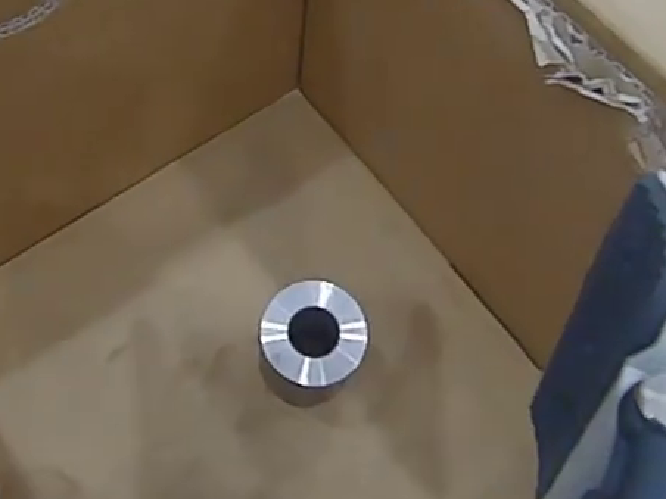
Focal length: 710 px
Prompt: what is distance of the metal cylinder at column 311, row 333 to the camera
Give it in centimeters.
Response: 25.8

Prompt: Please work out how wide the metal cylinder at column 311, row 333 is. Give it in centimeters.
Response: 4.0

